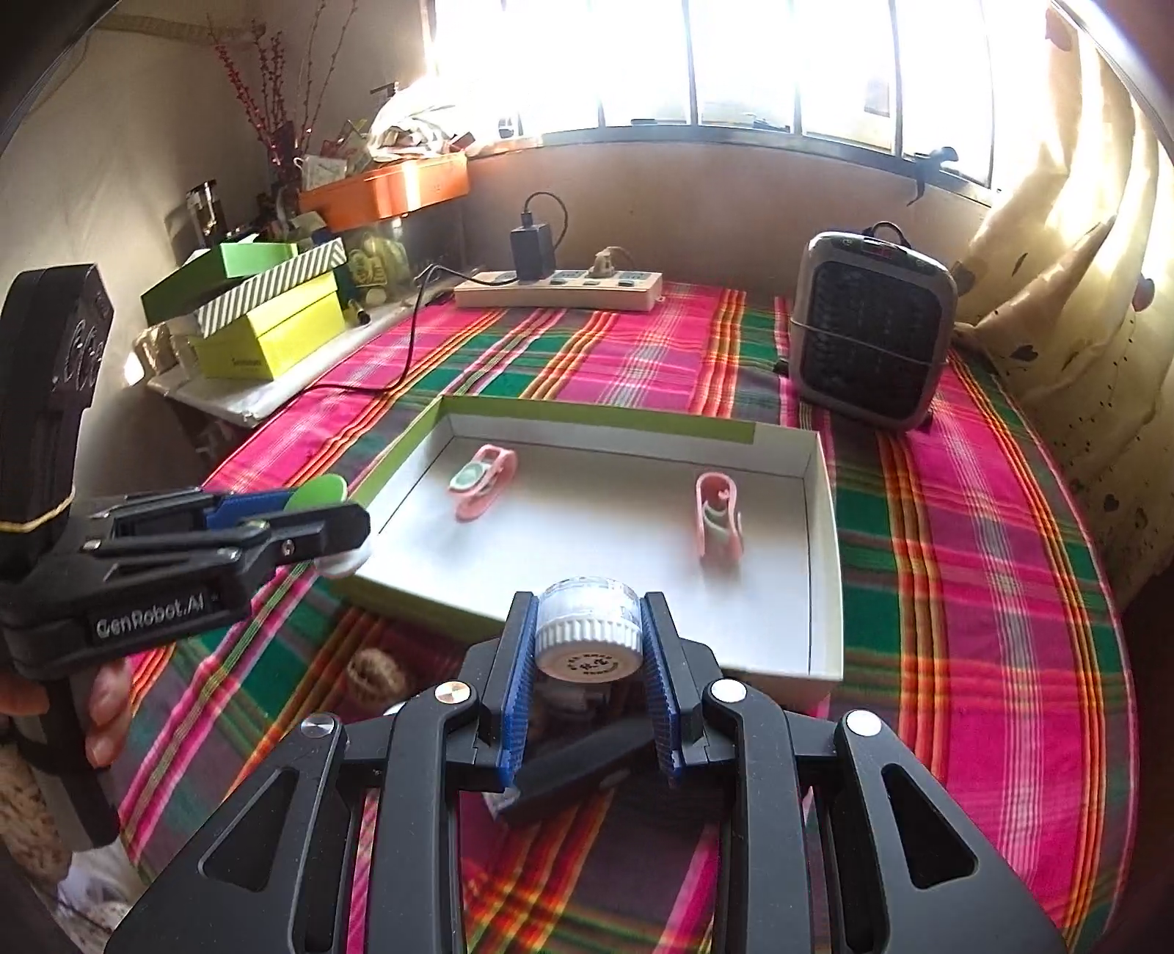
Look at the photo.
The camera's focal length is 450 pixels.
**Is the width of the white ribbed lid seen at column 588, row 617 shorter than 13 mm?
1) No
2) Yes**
1

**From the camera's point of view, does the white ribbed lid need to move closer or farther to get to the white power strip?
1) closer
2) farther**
2

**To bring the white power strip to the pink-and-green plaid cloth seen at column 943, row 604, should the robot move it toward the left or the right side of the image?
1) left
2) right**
2

